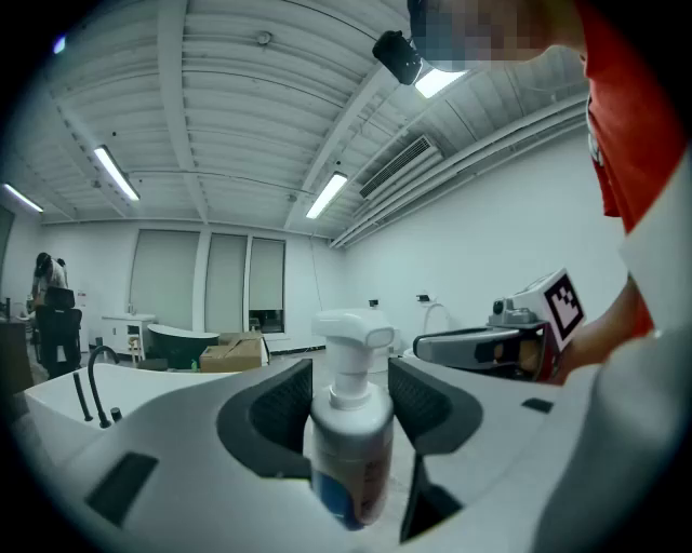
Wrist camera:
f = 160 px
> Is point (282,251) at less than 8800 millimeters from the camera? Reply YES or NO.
YES
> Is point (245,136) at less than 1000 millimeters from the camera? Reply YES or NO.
NO
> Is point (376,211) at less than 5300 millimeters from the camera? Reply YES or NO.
YES
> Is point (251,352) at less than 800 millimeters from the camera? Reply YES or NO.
NO
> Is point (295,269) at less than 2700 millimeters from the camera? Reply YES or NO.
NO
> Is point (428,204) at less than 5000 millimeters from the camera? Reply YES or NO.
YES
